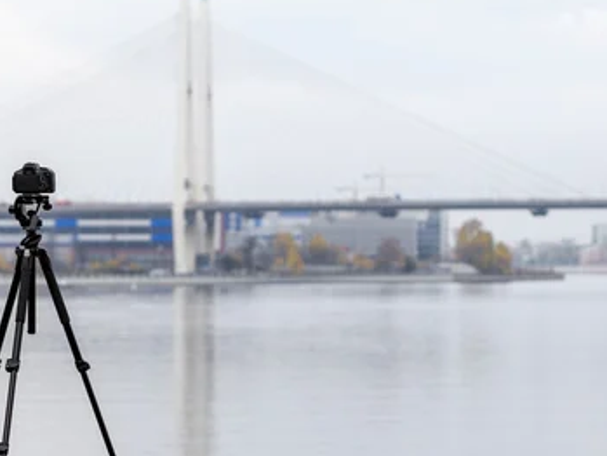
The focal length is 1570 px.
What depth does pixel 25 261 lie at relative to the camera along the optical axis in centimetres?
610

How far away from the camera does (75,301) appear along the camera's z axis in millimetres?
79711

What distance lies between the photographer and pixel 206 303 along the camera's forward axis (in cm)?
7377

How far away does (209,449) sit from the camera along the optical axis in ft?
61.7

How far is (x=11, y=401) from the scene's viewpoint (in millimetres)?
6006

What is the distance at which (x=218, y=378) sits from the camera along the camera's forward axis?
29.9m
